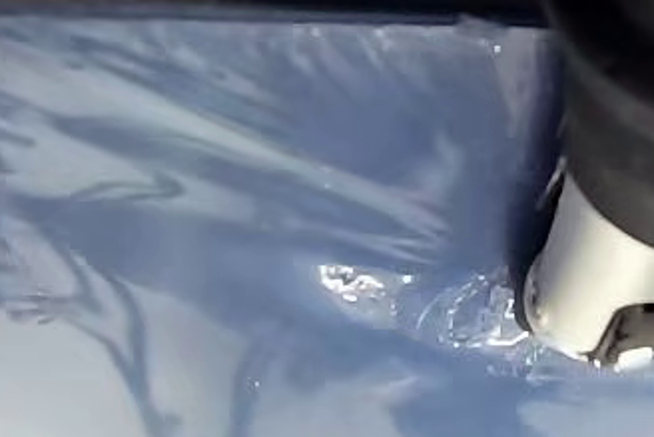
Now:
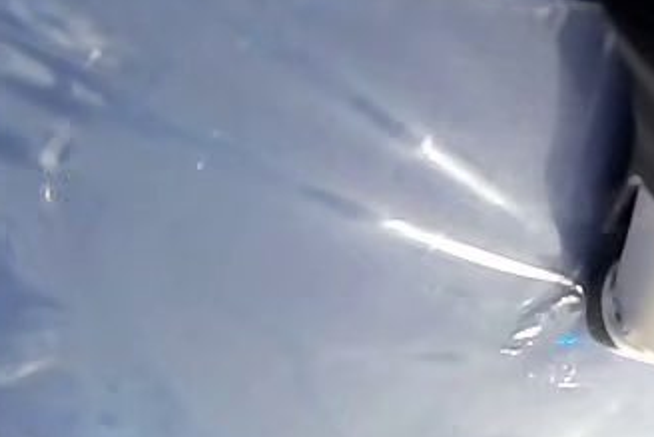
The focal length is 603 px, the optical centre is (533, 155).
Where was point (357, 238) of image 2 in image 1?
moved
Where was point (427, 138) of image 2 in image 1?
moved
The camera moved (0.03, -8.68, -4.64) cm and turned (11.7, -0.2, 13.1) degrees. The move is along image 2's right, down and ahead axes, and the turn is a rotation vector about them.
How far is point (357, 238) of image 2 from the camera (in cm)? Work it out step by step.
In image 1: it moved, so can't triangulate
Estimated depth ≈ 8.3 cm
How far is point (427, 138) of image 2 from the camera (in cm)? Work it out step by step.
In image 1: it moved, so can't triangulate
Estimated depth ≈ 7.7 cm
